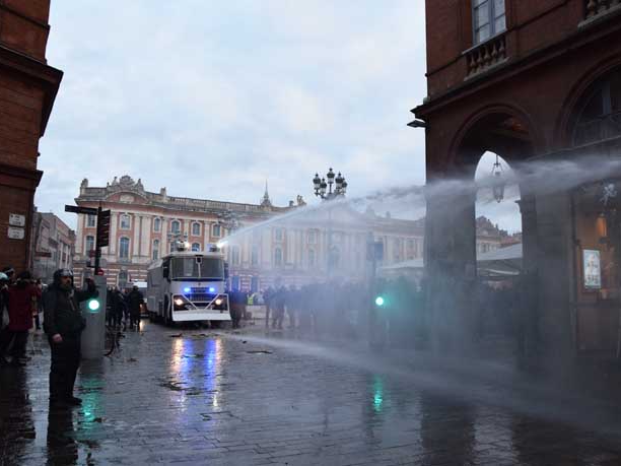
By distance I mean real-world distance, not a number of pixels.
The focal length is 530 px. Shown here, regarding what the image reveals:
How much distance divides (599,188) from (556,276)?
202 cm

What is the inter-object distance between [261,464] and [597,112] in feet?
33.3

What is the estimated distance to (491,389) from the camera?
7938 mm

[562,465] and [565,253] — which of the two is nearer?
[562,465]

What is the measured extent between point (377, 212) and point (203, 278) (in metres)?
9.20

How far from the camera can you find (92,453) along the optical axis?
4.80 metres

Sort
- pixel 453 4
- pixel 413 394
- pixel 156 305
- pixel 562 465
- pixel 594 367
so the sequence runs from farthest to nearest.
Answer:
pixel 156 305 > pixel 453 4 > pixel 594 367 > pixel 413 394 > pixel 562 465

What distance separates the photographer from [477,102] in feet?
43.9

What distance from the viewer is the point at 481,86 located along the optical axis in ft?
42.7

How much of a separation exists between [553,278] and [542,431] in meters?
6.32

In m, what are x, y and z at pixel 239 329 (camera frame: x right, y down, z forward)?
(-2.87, 3.93, 21.88)

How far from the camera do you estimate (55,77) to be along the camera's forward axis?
50.2ft

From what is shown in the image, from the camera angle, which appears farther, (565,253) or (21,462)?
(565,253)

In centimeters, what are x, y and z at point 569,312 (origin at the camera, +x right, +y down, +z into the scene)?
(533, 163, 1085)

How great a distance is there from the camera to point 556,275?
36.5ft

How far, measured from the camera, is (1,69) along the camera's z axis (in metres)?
14.2

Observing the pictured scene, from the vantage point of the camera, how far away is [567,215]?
11.1 meters

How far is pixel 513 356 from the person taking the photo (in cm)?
1139

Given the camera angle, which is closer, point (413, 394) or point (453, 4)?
point (413, 394)

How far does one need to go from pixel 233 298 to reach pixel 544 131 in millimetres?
15867

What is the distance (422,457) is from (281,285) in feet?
60.0

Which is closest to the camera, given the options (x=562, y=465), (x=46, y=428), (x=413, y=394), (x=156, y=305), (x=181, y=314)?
(x=562, y=465)

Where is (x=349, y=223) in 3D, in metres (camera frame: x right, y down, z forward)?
(1.89, -0.44, 25.77)
